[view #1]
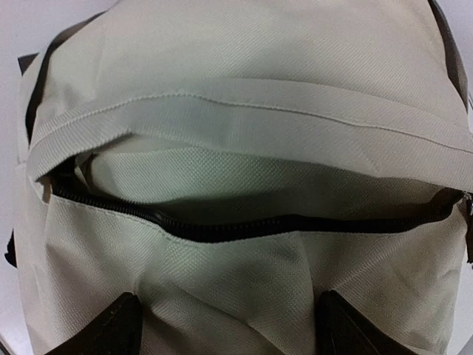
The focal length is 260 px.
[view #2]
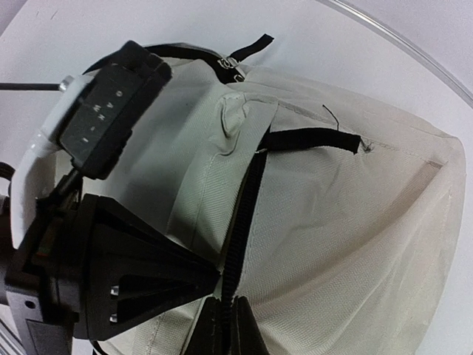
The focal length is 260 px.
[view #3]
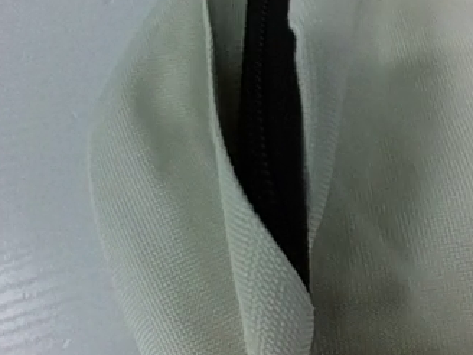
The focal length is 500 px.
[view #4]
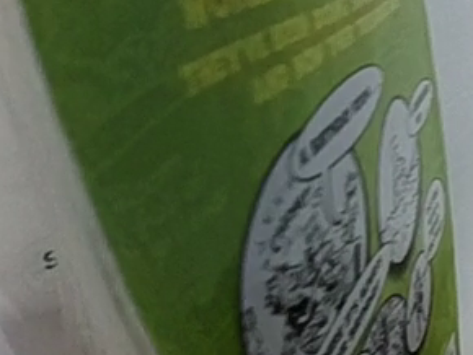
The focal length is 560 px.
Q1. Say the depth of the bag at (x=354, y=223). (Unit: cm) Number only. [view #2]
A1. 18.4

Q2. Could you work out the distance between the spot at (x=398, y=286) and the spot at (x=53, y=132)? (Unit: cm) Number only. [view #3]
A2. 15.1

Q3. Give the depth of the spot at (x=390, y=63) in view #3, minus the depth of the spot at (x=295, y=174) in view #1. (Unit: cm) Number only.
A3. 10.9

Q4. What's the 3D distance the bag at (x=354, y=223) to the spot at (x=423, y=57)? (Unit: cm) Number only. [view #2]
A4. 31.4

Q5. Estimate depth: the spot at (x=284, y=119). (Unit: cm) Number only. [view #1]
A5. 8.7

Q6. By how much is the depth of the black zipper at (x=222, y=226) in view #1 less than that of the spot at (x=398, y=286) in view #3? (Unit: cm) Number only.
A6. 9.9

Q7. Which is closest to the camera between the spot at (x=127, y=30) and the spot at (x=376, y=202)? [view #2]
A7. spot at (x=376, y=202)

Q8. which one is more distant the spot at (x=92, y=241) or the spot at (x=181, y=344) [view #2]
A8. spot at (x=181, y=344)

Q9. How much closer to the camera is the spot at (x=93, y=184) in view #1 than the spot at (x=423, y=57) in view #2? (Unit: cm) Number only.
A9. 19.0

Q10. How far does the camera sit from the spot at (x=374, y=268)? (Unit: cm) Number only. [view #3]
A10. 18.6

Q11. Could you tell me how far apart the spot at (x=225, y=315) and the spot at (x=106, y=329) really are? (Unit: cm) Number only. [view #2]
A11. 7.4

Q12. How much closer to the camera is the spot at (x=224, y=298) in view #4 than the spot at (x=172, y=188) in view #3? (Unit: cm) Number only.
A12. 8.5

